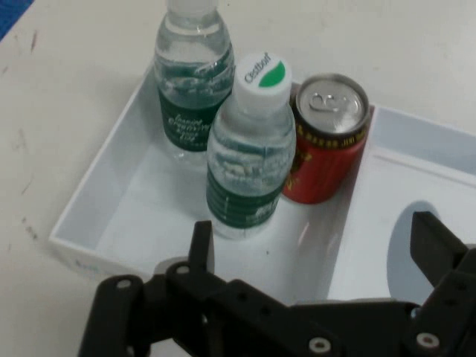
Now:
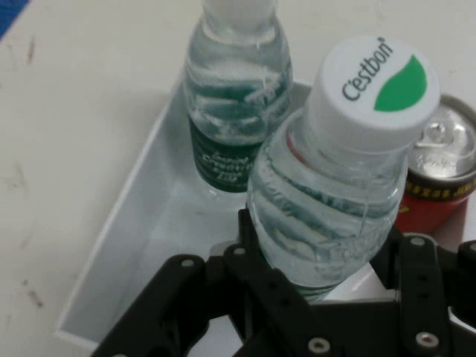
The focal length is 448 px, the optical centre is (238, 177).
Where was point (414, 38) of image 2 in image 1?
[348, 44]
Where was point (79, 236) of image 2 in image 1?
[69, 187]
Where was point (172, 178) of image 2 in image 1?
[146, 144]
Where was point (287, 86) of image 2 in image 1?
[228, 66]
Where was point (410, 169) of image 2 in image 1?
[311, 127]
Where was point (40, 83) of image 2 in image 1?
[40, 67]
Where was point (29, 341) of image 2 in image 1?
[27, 263]
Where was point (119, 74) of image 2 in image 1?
[106, 63]
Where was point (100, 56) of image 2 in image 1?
[91, 48]
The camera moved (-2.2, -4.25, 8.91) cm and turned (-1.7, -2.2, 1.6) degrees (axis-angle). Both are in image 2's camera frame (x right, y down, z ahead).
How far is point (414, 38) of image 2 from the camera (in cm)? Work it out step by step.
In image 1: (348, 44)
Lens distortion: small
Without the rotation = (348, 44) rotated by (1.7, 2.2, -1.6) degrees = (364, 25)
Shift in x = 364 - 414 = -50 px
Pixels from centre = 364 - 238 = 126 px
Depth = (focal length * move right - pixels from centre * move ahead) / shift = (448 * (-2.2) - 126 * 8.91) / (-50) = (-985.6 - 1122.66) / (-50) = -2108.26 / (-50) = 42.2 cm
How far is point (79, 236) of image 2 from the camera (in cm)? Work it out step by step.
In image 1: (69, 187)
Lens distortion: small
Without the rotation = (69, 187) rotated by (1.7, 2.2, -1.6) degrees = (89, 178)
Shift in y = 178 - 236 = -58 px
Pixels from centre = 178 - 177 = 1 px
Depth = (focal length * move down - pixels from centre * move ahead) / shift = (448 * (-4.25) - 1 * 8.91) / (-58) = (-1904 - 8.91) / (-58) = -1912.91 / (-58) = 33.0 cm
